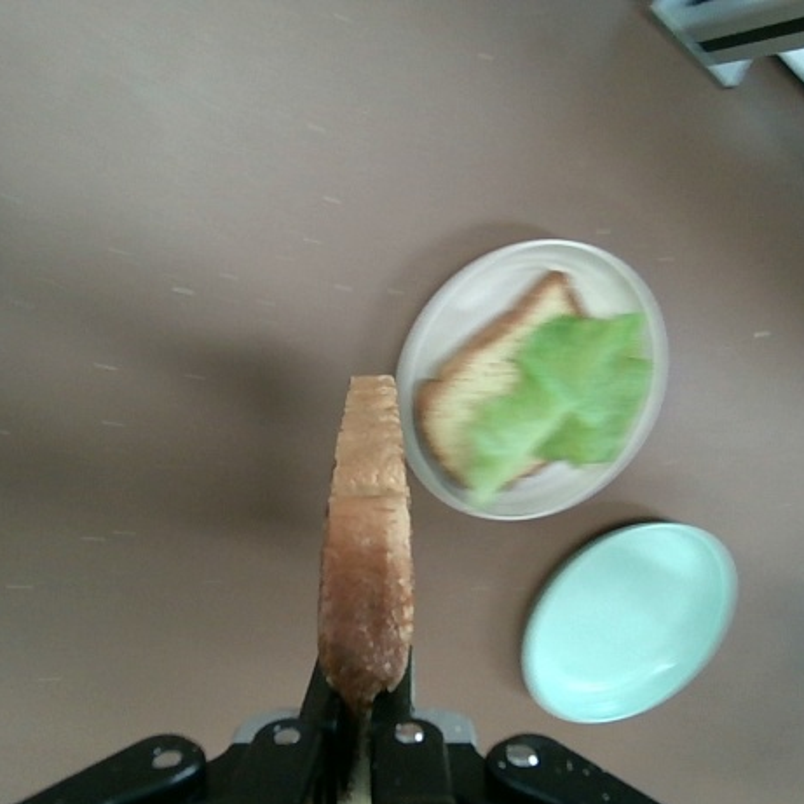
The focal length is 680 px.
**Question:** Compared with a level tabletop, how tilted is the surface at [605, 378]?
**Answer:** 19°

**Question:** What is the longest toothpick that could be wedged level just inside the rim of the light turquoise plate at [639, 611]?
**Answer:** 190 mm

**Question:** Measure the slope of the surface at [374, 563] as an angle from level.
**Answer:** 49°

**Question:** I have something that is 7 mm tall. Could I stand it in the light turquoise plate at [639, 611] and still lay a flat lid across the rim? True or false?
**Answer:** true

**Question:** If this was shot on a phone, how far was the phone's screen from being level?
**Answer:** 26°

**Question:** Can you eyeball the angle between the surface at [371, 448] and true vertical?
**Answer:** 0°

